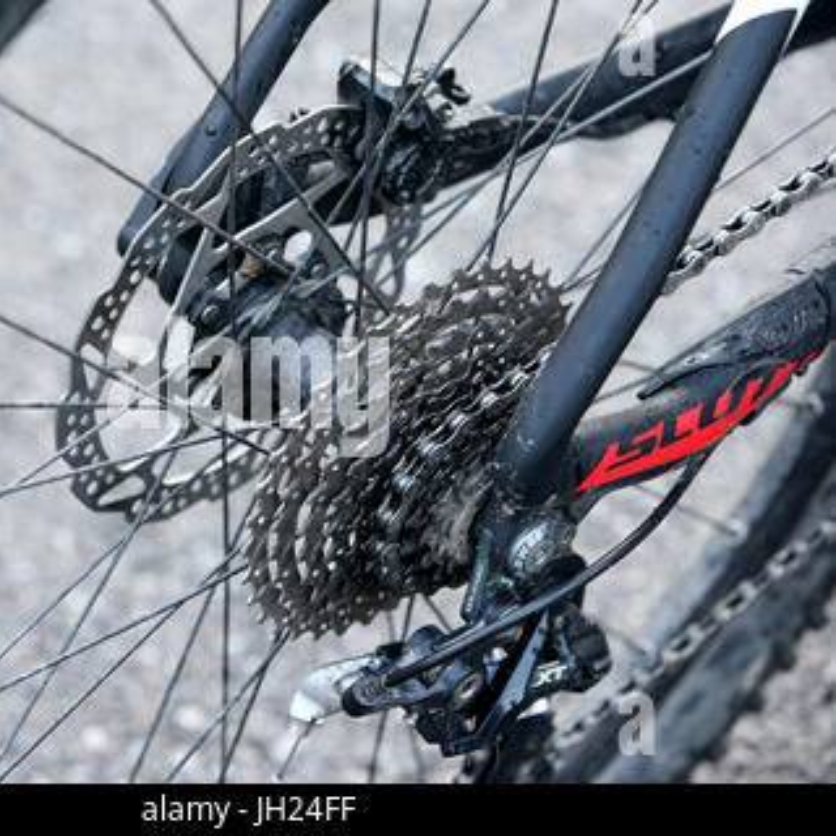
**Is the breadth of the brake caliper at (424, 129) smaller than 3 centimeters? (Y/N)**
N

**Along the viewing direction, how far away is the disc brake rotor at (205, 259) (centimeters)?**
74.2 centimeters

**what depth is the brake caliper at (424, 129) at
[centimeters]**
77.6 centimeters

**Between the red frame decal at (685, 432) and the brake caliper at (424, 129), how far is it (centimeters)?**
13.6 centimeters

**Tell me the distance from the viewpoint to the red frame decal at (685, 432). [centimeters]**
74.2 centimeters

